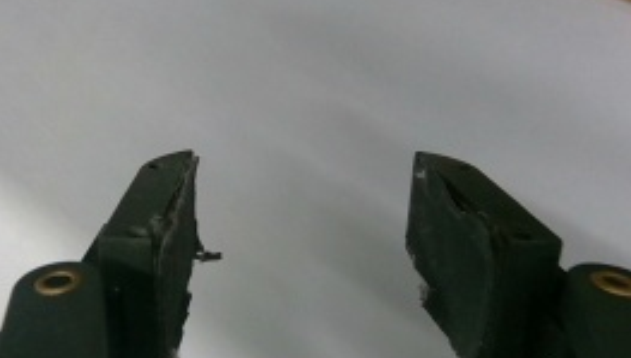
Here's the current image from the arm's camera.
Compute the depth of point <248, 207> in camera coordinates. (in inches)
Answer: Looks like 7.2in.
Let me know the depth of point <22, 22>. (in inches)
Answer: It's 8.3in away.
What depth does the camera see point <293, 219> at? (in inches)
Answer: I'd say 7.1in.
